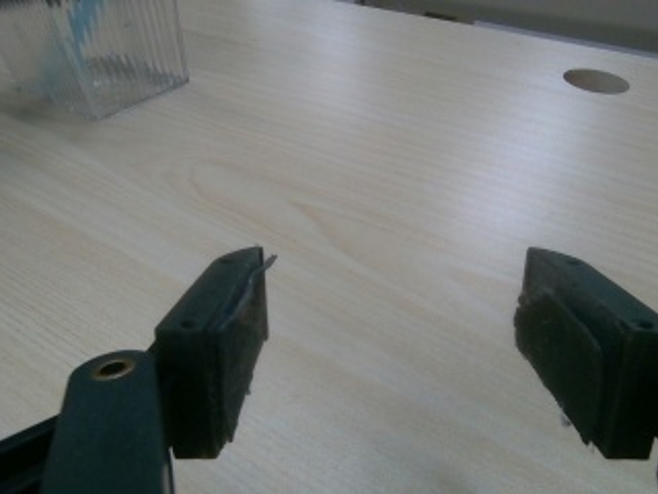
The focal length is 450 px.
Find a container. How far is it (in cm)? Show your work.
Position in the image: (87, 52)
Endpoints: (3, 58), (186, 58)
Size in pixels = 186 - 3 = 183 px
Physical size ≈ 11.8 cm
Distance from the camera = focal length × physical size / size in pixels = 450 × 11.8 / 183 = 29.0 cm
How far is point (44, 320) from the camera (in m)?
0.172
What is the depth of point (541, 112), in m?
0.311
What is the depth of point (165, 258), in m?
0.199
